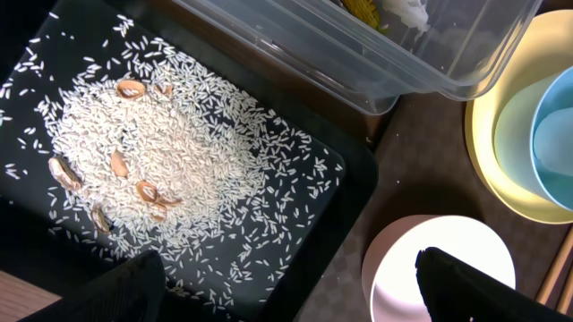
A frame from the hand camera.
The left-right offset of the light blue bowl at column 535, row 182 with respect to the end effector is 0.191 meters right.
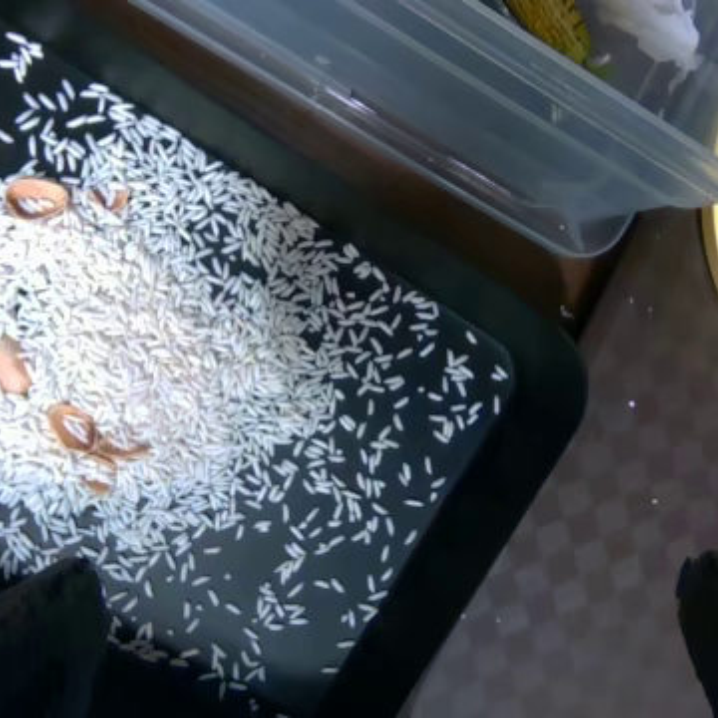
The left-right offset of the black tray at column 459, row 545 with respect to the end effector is 0.027 meters right.
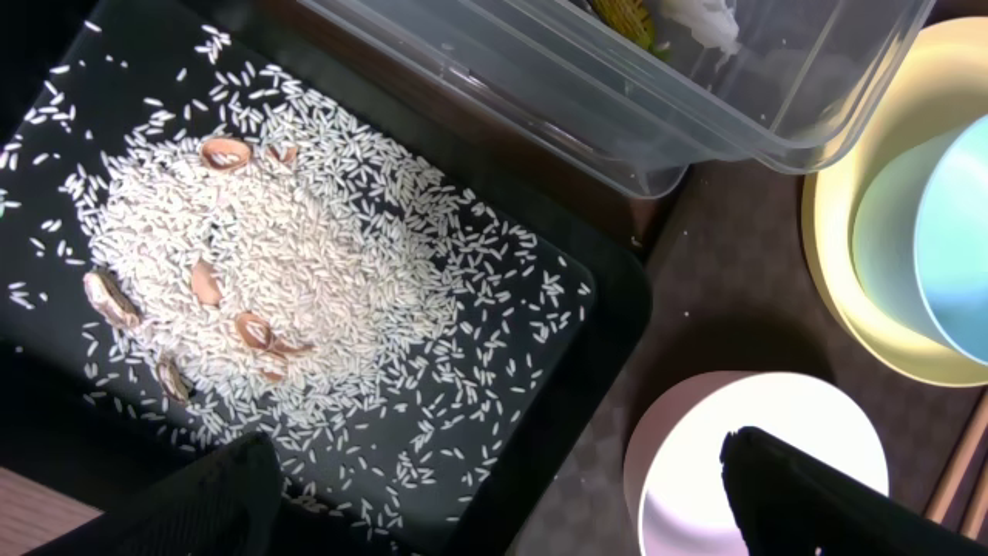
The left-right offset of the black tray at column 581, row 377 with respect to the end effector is 0.039 meters right.
